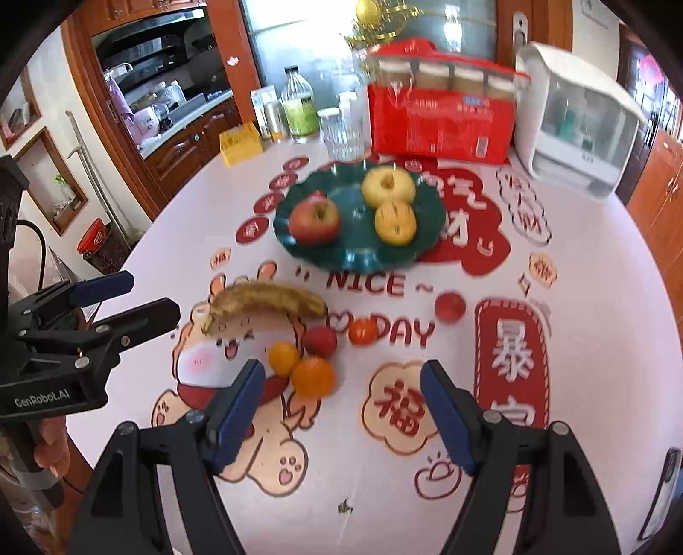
real distance the dark green plate at <359, 251> to the red apple at <314, 218> (meters): 0.070
the red apple at <314, 218> depth estimate (meters): 0.296
the red apple at <314, 218> width (meters): 0.062
